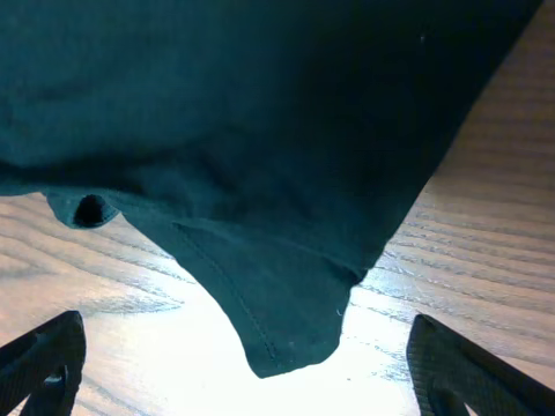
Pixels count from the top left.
Q1. How far in front of the tool tip does the black garment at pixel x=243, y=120 sit along the tool axis, ignoring sideways offset? Report lengths in cm.
A1. 7.4 cm

Q2. how far left right up down to get on the black garment
Report lengths in cm.
A2. left 0.2 cm, up 4.1 cm

